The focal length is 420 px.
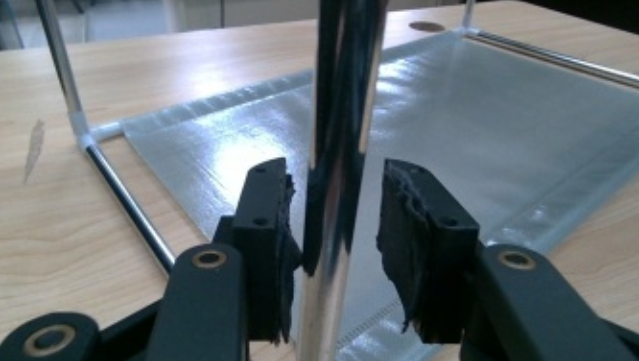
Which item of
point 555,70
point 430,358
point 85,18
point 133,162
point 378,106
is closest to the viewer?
point 430,358

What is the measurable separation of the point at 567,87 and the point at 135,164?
40.8 cm

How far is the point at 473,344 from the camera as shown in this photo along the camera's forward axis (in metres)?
0.077

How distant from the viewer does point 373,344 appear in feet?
0.601

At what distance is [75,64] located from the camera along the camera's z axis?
1.390 ft

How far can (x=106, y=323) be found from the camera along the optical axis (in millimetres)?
181

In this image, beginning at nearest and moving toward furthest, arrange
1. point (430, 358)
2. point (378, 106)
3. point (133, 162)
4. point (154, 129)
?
point (430, 358)
point (133, 162)
point (154, 129)
point (378, 106)

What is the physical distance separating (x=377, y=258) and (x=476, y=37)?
428mm

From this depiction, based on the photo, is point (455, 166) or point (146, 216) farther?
point (455, 166)

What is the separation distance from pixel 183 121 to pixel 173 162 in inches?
2.28

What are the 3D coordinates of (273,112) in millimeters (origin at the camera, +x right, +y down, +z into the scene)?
(-40, -58, 357)

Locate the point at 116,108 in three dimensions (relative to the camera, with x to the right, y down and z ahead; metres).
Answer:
(-0.176, -0.062, 0.349)

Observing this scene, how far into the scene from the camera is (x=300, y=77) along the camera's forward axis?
1.372ft

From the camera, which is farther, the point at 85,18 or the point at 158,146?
the point at 85,18

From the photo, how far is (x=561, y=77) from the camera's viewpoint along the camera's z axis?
450mm

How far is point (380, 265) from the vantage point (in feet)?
0.727

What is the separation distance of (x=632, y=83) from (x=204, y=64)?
43.7cm

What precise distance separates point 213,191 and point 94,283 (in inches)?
3.56

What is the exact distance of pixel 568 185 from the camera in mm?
291

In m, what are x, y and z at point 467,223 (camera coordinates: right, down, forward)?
(0.027, 0.008, 0.079)

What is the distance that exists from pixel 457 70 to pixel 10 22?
1.778m

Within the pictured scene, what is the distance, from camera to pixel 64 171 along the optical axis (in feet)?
0.889

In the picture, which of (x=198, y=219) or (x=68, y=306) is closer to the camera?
(x=68, y=306)
